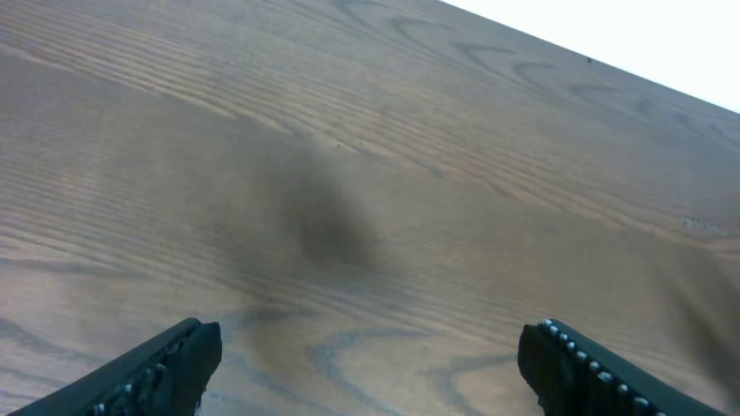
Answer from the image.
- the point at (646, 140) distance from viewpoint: 58.9 cm
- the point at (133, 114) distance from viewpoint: 36.4 cm
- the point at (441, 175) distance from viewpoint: 43.9 cm
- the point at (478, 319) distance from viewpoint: 37.1 cm
